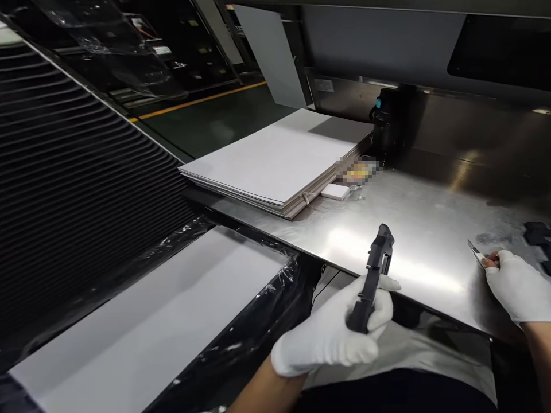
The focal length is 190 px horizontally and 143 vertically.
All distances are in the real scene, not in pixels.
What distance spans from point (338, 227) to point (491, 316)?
36.1cm

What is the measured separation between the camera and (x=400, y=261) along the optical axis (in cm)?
32.0

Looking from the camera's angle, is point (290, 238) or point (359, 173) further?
point (359, 173)

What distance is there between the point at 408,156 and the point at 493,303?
1.902 ft

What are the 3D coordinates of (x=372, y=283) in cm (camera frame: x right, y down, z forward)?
(10.8, 12.8, 20.8)

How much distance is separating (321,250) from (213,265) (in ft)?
1.092

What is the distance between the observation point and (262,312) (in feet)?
1.533

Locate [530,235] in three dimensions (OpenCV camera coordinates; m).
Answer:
(0.525, 0.091, 0.217)

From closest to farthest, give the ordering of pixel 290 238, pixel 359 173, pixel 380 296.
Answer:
pixel 380 296 < pixel 290 238 < pixel 359 173

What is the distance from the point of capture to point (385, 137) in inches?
19.92

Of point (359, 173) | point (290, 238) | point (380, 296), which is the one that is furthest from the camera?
point (359, 173)

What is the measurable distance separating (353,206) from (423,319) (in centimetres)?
44.4

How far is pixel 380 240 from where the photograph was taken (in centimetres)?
21.4

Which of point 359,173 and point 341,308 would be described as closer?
point 341,308

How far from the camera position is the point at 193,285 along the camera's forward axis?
1.968ft

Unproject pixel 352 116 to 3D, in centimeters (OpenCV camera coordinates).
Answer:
(25.7, -45.0, 65.6)

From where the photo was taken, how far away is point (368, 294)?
0.203m

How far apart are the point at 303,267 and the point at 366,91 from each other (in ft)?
2.351

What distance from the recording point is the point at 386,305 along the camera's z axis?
191 millimetres

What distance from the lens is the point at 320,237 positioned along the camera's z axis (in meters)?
0.432

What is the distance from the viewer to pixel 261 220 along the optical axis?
521 mm

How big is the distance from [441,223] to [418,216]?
0.201 ft
